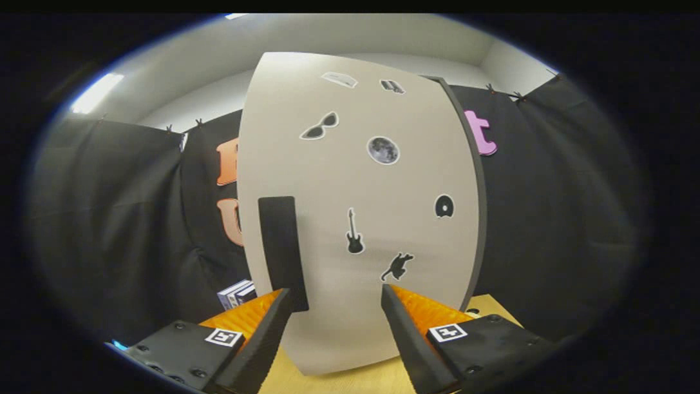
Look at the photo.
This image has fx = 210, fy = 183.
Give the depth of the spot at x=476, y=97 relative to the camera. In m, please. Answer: Approximately 0.687 m.
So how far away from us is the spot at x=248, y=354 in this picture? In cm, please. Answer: The spot at x=248, y=354 sits about 5.4 cm away.
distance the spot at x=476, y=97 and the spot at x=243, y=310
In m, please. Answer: That's roughly 1.029 m.
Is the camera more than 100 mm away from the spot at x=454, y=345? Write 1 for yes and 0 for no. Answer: 0
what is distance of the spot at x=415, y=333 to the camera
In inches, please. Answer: Around 3.0 in.
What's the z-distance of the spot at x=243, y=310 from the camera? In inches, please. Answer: Its depth is about 3.7 in.
